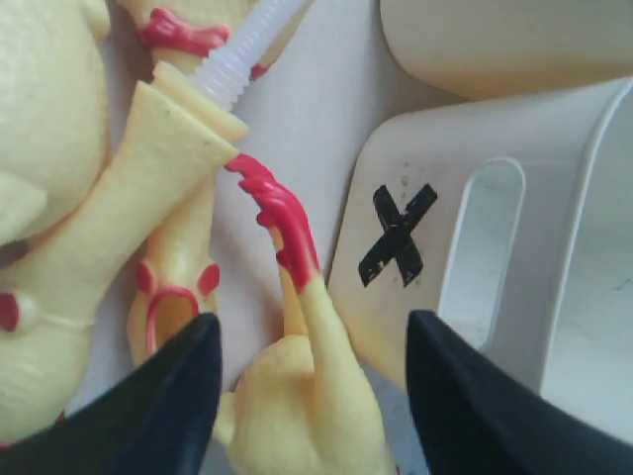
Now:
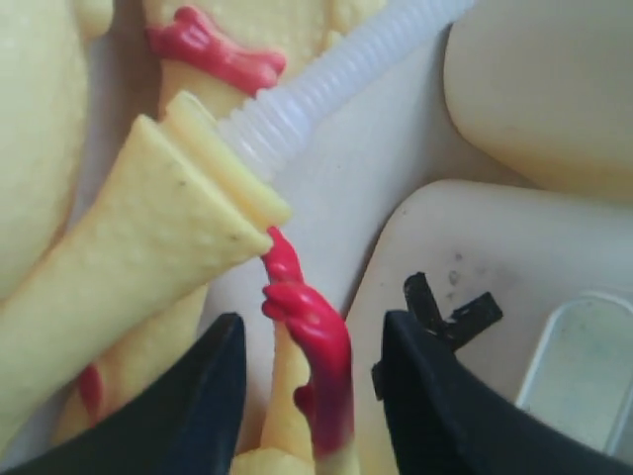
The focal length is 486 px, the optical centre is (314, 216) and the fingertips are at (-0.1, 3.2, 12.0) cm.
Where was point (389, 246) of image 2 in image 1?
[360, 174]
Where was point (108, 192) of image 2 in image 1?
[128, 128]
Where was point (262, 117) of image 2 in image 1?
[215, 68]
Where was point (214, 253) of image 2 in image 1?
[197, 155]
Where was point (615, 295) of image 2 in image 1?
[504, 156]
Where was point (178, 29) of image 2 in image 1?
[154, 23]
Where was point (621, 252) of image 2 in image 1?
[509, 126]
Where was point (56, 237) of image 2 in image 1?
[104, 163]
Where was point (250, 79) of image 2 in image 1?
[206, 47]
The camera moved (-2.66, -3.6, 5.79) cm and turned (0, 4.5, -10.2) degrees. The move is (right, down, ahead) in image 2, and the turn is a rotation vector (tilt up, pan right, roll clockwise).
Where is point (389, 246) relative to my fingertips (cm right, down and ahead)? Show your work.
Match in image 1: (360, 174)
Lens distortion: small
Without the rotation = (360, 174) rotated by (0, -4.5, 10.2) degrees = (329, 180)
Disparity in y = 180 − 246 = -66 px
Pixels from centre = 180 − 216 = -36 px
Depth = (focal length × move down − pixels from centre × move ahead) / disparity = (486 × (-3.6) − (-36) × 5.79) / (-66) = (-1749.6 − (-208.44)) / (-66) = -1541.16 / (-66) = 23.4 cm
Right of the camera = (x − centre x) × depth / focal length = (389 − 314) × 23.4 / 486 = 3.6 cm
Down from the camera = (y − centre y) × depth / focal length = (246 − 216) × 23.4 / 486 = 1.4 cm
Offset = (right, down, depth) − fingertips = (3.6, 1.4, 23.4) − (-0.1, 3.2, 12.0) = (3.7, -1.8, 11.4) cm
Between the fingers? no
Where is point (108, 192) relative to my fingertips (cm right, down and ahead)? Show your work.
Match in image 1: (128, 128)
Lens distortion: small
Without the rotation = (128, 128) rotated by (0, -4.5, 10.2) degrees = (102, 89)
Disparity in y = 89 − 192 = -103 px
Pixels from centre = 89 − 216 = -127 px
Depth = (focal length × move down − pixels from centre × move ahead) / disparity = (486 × (-3.6) − (-127) × 5.79) / (-103) = (-1749.6 − (-735.33)) / (-103) = -1014.27 / (-103) = 9.8 cm
Right of the camera = (x − centre x) × depth / focal length = (108 − 314) × 9.8 / 486 = -4.2 cm
Down from the camera = (y − centre y) × depth / focal length = (192 − 216) × 9.8 / 486 = -0.5 cm
Offset = (right, down, depth) − fingertips = (-4.2, -0.5, 9.8) − (-0.1, 3.2, 12.0) = (-4.1, -3.7, -2.2) cm
Between the fingers? no
